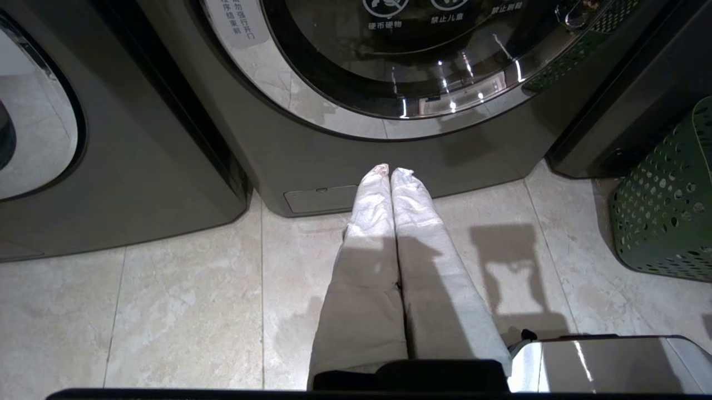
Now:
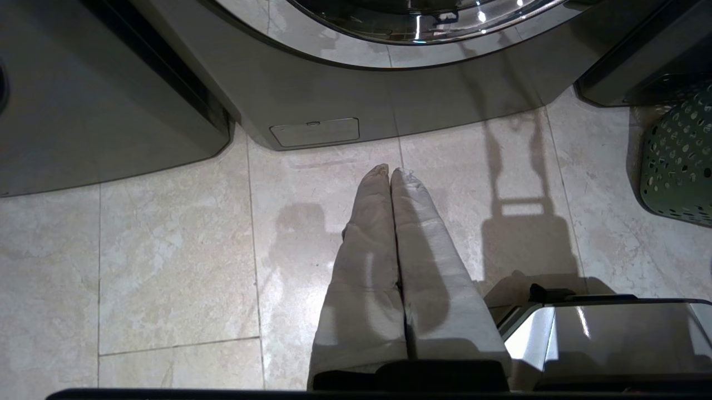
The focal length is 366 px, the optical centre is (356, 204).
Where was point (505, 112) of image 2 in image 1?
[489, 183]
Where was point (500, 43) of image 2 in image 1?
[473, 119]
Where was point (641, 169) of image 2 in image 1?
[613, 231]
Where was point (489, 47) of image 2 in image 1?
[464, 123]
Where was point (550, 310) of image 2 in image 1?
[538, 345]
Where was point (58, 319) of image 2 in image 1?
[65, 378]
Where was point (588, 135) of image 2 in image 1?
[565, 203]
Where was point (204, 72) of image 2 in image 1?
[236, 142]
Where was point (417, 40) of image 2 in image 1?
[405, 116]
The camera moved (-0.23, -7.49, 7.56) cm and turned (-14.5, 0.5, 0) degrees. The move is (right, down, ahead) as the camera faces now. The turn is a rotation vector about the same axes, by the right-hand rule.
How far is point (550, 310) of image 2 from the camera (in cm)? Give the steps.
Same point in image 1: (538, 345)
Lens distortion: small
With the camera's turn undone = (538, 345) rotated by (14.5, -0.5, 0) degrees = (523, 246)
Shift in y = 246 − 310 = -64 px
Pixels from centre = 246 − 204 = 42 px
Depth = (focal length × move down − pixels from centre × move ahead) ÷ shift = (366 × (-7.49) − 42 × 7.56) ÷ (-64) = (-2741.34 − 317.52) ÷ (-64) = -3058.86 ÷ (-64) = 47.8 cm
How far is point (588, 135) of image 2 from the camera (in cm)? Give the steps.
Same point in image 1: (565, 203)
Lens distortion: small
With the camera's turn undone = (565, 203) rotated by (14.5, -0.5, 0) degrees = (568, 109)
Shift in y = 109 − 135 = -26 px
Pixels from centre = 109 − 204 = -95 px
Depth = (focal length × move down − pixels from centre × move ahead) ÷ shift = (366 × (-7.49) − (-95) × 7.56) ÷ (-26) = (-2741.34 − (-718.2)) ÷ (-26) = -2023.14 ÷ (-26) = 77.8 cm
